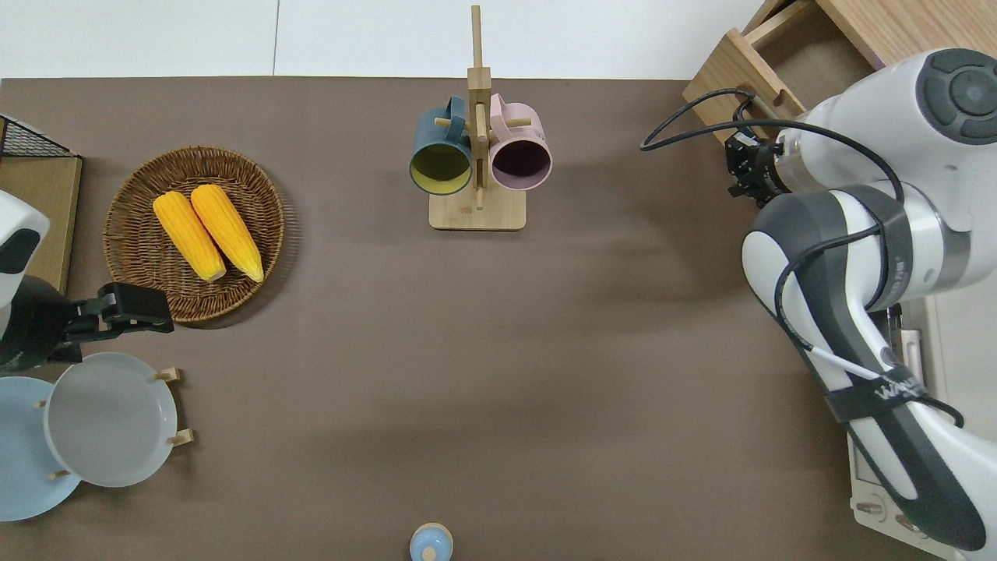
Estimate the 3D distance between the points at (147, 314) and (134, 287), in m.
0.024
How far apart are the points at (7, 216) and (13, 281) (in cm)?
4.2
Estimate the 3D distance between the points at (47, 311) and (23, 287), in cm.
2.2
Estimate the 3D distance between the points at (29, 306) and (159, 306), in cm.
10.1
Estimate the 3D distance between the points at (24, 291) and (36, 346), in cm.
4.0
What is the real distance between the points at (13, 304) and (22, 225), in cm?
6.2
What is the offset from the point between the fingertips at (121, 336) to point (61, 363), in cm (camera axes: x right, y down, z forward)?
-3.9, 2.2, -2.4
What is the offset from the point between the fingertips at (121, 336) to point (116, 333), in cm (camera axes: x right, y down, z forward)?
4.1, -1.0, -6.6
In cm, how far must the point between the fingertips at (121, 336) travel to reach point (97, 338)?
7.9
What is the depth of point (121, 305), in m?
0.427
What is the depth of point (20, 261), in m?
0.351
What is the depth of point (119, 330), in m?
0.458
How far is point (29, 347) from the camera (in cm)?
38.1
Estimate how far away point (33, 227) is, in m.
0.350
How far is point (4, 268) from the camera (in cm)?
34.1
